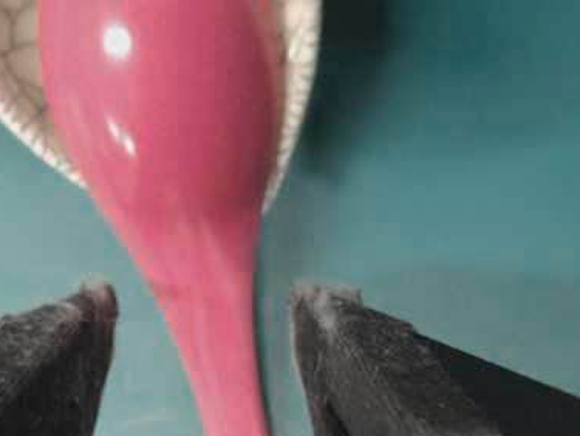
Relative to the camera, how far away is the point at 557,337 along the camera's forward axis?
0.212 meters

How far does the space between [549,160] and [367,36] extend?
0.044 metres

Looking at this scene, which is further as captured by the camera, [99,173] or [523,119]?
[523,119]

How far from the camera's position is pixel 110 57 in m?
0.151

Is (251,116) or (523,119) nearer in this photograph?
(251,116)

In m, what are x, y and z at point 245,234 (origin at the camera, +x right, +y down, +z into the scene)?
(-0.008, 0.003, 0.168)

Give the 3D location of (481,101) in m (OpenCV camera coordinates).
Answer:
(0.036, -0.022, 0.194)

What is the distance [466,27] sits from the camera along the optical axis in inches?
7.44

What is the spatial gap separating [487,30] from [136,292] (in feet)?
0.278

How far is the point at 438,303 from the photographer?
8.19 inches

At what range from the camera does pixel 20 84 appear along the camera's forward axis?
168 mm

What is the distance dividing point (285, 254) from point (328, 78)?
0.036 m

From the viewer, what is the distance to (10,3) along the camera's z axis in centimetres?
16.8

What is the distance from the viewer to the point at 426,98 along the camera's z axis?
7.60 inches

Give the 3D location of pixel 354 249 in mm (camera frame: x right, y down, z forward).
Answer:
(13, 6, 203)

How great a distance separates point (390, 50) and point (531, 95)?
0.028 m

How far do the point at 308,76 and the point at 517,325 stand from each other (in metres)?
0.077

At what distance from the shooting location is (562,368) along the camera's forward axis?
21.5cm

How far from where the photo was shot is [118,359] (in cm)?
20.8

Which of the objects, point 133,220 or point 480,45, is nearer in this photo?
point 133,220

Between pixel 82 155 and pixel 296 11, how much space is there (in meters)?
0.041
